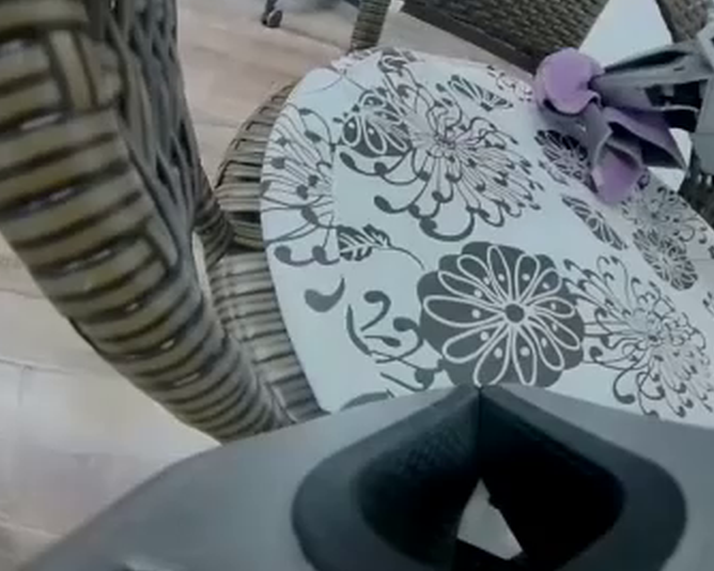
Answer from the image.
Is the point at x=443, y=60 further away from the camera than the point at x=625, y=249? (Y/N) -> Y
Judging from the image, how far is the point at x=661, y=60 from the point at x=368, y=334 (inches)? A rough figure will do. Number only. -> 13
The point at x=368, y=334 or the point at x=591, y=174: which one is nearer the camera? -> point at x=368, y=334
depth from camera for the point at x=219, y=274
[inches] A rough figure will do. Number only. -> 5
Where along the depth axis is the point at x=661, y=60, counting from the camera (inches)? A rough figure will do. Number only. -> 6
